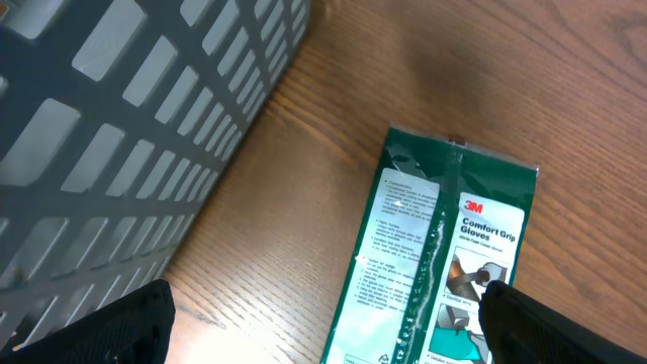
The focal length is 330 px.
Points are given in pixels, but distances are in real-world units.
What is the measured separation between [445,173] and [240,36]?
20.1cm

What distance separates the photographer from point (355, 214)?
11.59 inches

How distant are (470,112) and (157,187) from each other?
0.270 m

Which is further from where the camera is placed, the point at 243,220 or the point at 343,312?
the point at 243,220

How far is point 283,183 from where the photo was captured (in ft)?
0.982

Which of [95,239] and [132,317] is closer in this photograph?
[132,317]

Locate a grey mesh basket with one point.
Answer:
(120, 131)

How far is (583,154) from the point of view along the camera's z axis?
29.9cm

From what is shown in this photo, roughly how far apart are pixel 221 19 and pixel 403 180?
0.194 m

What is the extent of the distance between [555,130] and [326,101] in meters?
0.216

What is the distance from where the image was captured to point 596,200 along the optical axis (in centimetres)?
29.3

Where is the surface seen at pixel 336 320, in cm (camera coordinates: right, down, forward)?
(0.8, 11.4, 27.3)

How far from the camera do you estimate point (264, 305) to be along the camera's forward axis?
0.285m

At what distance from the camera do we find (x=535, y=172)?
29.4 cm

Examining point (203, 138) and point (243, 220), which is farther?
point (243, 220)

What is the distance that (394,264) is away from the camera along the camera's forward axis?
27.7 centimetres

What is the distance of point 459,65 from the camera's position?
313 mm

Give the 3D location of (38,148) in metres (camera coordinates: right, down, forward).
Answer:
(-0.085, -0.010, 0.096)
